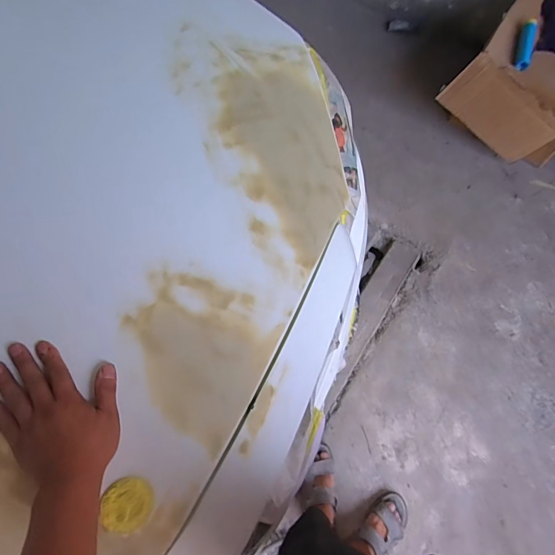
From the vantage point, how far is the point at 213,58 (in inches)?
24.88

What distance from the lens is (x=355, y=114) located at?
5.694 ft

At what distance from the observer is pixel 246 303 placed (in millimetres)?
518

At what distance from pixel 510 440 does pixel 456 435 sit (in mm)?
168

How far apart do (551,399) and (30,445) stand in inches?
57.27

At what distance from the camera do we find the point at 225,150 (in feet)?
1.898

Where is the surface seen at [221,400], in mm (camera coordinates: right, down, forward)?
(-69, 152, 484)

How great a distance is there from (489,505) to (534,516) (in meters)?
0.126

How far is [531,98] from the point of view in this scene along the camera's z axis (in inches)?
52.25

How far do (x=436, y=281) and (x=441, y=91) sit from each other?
72.3 centimetres

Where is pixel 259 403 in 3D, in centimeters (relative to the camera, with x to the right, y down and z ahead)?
(-2.6, 17.7, 55.0)

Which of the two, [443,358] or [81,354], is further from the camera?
[443,358]

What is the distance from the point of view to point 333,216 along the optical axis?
0.616 meters

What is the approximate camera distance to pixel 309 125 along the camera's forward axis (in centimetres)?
64.7

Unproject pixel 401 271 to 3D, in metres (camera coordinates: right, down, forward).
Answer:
(0.450, -0.021, 1.418)

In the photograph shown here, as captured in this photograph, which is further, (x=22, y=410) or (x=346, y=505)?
(x=346, y=505)

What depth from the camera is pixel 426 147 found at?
160.2 cm

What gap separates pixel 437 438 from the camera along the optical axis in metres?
1.221

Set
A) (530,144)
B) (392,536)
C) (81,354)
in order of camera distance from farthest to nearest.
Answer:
(530,144)
(392,536)
(81,354)

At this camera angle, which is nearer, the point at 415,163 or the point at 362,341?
the point at 362,341

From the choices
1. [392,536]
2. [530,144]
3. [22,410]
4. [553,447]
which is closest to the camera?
[22,410]

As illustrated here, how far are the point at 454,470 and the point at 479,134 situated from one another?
121.6 cm

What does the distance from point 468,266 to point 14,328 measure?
1383mm
